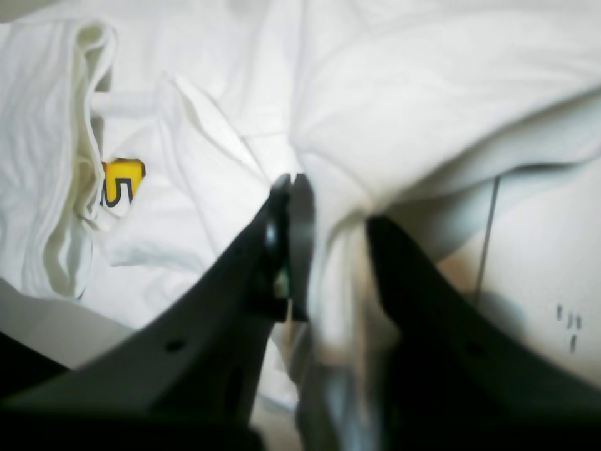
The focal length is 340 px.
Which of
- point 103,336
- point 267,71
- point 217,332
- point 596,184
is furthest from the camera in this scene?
point 103,336

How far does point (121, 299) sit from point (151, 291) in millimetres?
25

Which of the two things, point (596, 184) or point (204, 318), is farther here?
point (596, 184)

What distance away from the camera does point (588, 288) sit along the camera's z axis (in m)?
0.123

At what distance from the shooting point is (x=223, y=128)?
0.179 metres

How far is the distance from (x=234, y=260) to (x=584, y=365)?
140 mm

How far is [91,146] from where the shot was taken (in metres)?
0.226

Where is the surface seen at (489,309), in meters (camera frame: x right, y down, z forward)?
(0.080, 0.035, 0.139)

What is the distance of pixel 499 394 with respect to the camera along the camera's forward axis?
0.048 m

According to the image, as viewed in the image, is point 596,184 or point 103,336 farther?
point 103,336

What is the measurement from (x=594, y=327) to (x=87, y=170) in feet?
0.912

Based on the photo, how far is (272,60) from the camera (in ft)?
0.552

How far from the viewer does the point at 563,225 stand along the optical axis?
12.6 cm

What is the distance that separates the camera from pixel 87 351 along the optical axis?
267 mm

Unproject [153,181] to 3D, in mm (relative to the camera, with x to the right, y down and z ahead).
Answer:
(-83, -25, 202)

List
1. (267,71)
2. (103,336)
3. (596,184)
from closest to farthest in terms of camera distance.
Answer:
(596,184), (267,71), (103,336)

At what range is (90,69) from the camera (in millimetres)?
225

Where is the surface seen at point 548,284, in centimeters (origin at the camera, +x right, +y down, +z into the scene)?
(9.8, 2.3, 12.9)

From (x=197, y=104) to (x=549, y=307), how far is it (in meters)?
0.191

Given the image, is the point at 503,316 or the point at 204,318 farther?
the point at 503,316

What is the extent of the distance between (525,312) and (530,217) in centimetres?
3.9

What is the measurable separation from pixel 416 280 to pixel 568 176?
0.313 feet

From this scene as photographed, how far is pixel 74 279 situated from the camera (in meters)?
0.234
